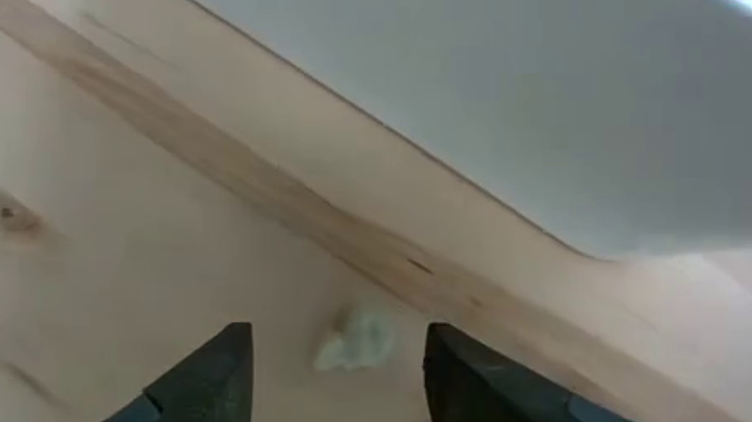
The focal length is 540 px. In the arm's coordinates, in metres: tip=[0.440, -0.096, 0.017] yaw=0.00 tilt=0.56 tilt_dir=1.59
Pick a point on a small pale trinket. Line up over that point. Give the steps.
Small pale trinket: at (354, 341)
Where the gripper would land: (345, 357)
Offset right in the image ≈ 0.002 m
Offset up in the image ≈ 0.004 m
Image right, in the arm's axes = (cos(yaw), sin(yaw)) = (cos(0.00), sin(0.00)) = (1.000, 0.000)
Image up, in the arm's axes = (-sin(yaw), cos(yaw)) = (0.000, 1.000)
Move = offset right * image right + offset up * image up = 0.002 * (1.000, 0.000) + 0.004 * (0.000, 1.000) = (0.002, 0.004) m
Target = tip + move = (0.440, -0.096) + (0.002, 0.004) = (0.442, -0.092) m
Length of the move = sqrt(0.002^2 + 0.004^2) = 0.004 m
Lined up already (within 0.02 m)? 0.004 < 0.02, so yes
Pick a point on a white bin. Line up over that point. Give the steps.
White bin: at (570, 100)
Where the gripper would land: (345, 357)
Offset right in the image ≈ 0.034 m
Offset up in the image ≈ 0.039 m
Image right, in the arm's axes = (cos(yaw), sin(yaw)) = (cos(0.00), sin(0.00)) = (1.000, 0.000)
Image up, in the arm's axes = (-sin(yaw), cos(yaw)) = (0.000, 1.000)
Move = offset right * image right + offset up * image up = 0.034 * (1.000, 0.000) + 0.039 * (0.000, 1.000) = (0.034, 0.039) m
Target = tip + move = (0.440, -0.096) + (0.034, 0.039) = (0.474, -0.057) m
Length of the move = sqrt(0.034^2 + 0.039^2) = 0.052 m
Lined up already (within 0.02 m)? 0.052 >= 0.02, so no
